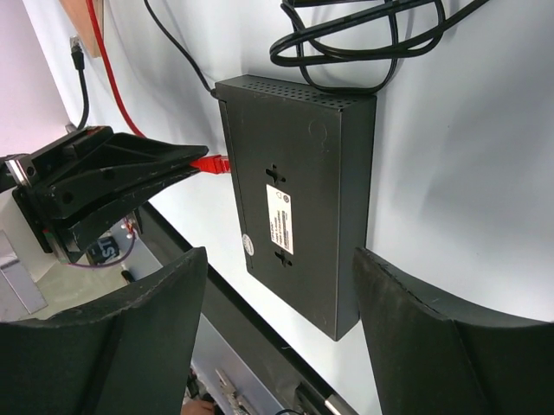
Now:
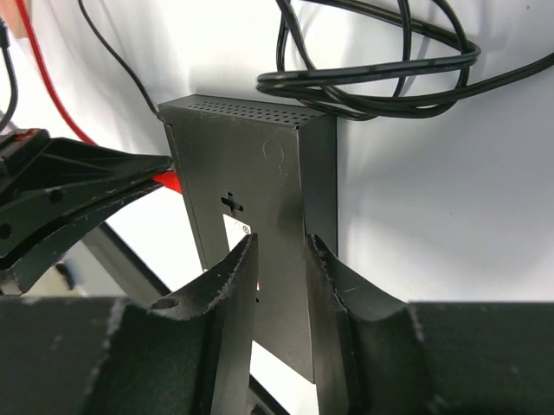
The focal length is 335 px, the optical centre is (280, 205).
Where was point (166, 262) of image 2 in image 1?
[215, 244]
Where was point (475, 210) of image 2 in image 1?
[477, 133]
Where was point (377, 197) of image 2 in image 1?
[391, 139]
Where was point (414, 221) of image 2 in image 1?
[424, 156]
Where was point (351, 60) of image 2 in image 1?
hidden
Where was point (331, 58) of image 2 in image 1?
hidden
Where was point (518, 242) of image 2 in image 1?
[519, 157]
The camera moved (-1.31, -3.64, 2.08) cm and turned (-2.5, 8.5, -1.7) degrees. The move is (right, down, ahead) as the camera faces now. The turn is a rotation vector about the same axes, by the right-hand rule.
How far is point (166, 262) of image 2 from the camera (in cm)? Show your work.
Same point in image 1: (215, 244)
Lens distortion: small
With the camera's turn undone = (215, 244) rotated by (2.5, -8.5, 1.7) degrees = (161, 228)
Parallax in y = 228 − 262 = -34 px
Pixels from centre = 228 − 205 = 23 px
Depth = (focal length × move down − pixels from centre × move ahead) / parallax = (335 × (-3.64) − 23 × 2.08) / (-34) = (-1219.4 − 47.84) / (-34) = -1267.24 / (-34) = 37.3 cm
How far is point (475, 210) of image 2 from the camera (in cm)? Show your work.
Same point in image 1: (477, 133)
Lens distortion: small
With the camera's turn undone = (477, 133) rotated by (2.5, -8.5, 1.7) degrees = (419, 128)
Parallax in y = 128 − 210 = -82 px
Pixels from centre = 128 − 205 = -77 px
Depth = (focal length × move down − pixels from centre × move ahead) / parallax = (335 × (-3.64) − (-77) × 2.08) / (-82) = (-1219.4 − (-160.16)) / (-82) = -1059.24 / (-82) = 12.9 cm
